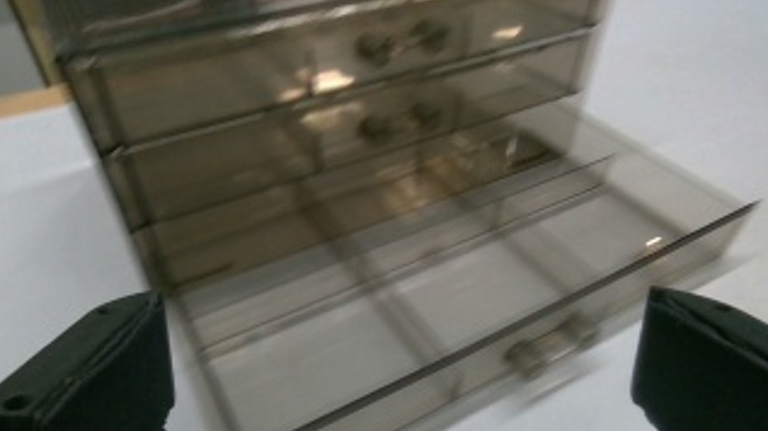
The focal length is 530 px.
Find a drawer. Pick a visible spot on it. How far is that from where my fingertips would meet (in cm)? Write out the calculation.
Where the fingertips would meet: at (389, 315), depth ≈ 11.4 cm
Drawer: at (396, 282), depth ≈ 22.8 cm
Forward = object depth − fingertip depth = 22.8 − 11.4 = 11.4 cm
Right of the fingertips ≈ 1.3 cm
Down from the fingertips ≈ -0.7 cm
Straight-line distance = √(forward² + right² + down²) = √(11.4² + 1.3² + (-0.7)²) = 11.5 cm
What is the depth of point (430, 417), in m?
0.181
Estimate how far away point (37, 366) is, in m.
0.066
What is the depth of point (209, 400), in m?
0.188
